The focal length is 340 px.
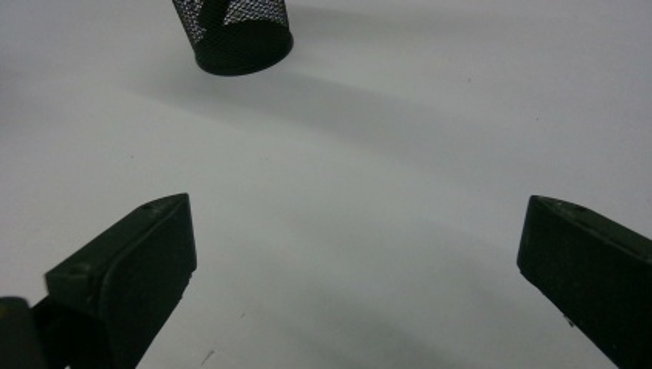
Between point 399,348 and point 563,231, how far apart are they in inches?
3.10

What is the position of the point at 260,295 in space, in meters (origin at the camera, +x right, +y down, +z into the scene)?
(-0.028, 0.049, 0.146)

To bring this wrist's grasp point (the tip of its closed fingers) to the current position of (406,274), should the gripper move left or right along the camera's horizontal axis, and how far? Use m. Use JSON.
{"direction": "right", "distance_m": 0.027}

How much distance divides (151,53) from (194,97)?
0.10 m

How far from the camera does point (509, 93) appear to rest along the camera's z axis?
217 mm

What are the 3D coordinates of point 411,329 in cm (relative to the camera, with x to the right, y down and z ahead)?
(3.4, 5.8, 13.2)

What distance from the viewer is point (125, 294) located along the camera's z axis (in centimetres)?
6.0

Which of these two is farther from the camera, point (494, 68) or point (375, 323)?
point (494, 68)

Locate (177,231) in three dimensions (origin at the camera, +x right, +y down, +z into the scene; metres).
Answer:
(-0.035, 0.011, 0.079)

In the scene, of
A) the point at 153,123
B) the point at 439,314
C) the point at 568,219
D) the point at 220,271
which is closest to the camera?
the point at 568,219

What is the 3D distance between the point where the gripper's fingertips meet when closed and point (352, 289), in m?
0.05

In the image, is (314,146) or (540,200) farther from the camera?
(314,146)

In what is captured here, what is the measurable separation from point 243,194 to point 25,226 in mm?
123

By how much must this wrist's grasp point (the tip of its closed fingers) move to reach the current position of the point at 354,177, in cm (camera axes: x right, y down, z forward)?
(0.7, -1.0, 7.1)

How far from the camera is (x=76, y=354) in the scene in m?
0.06

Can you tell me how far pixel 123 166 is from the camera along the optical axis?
0.21m

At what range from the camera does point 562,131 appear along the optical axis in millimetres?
191

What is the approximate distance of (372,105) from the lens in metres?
0.22

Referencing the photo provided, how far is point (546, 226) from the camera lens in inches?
3.12

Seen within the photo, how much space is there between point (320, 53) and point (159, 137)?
0.14m

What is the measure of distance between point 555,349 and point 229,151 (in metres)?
0.18

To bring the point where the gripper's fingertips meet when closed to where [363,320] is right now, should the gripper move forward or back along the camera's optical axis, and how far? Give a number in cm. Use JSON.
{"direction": "forward", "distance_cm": 2.3}

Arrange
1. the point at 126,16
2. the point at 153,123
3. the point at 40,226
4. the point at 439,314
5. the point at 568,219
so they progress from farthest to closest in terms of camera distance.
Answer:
the point at 126,16, the point at 153,123, the point at 40,226, the point at 439,314, the point at 568,219

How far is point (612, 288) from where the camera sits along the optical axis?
2.59 inches

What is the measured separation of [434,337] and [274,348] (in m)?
0.06

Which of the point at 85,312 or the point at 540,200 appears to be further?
the point at 540,200

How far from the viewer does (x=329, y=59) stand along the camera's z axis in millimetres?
262
